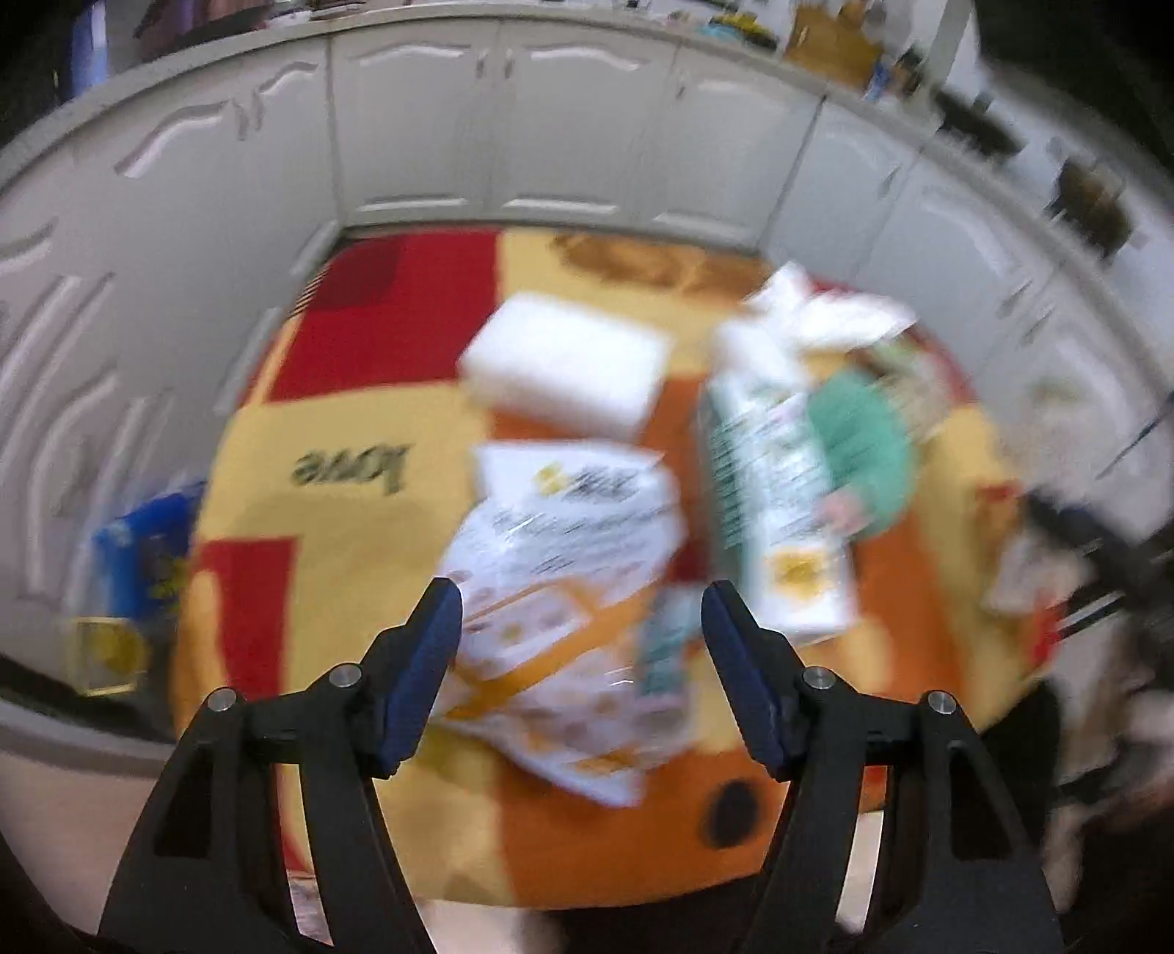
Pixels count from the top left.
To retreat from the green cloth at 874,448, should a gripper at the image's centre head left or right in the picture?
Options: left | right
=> left
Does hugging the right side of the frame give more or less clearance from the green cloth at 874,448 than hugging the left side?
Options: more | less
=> less
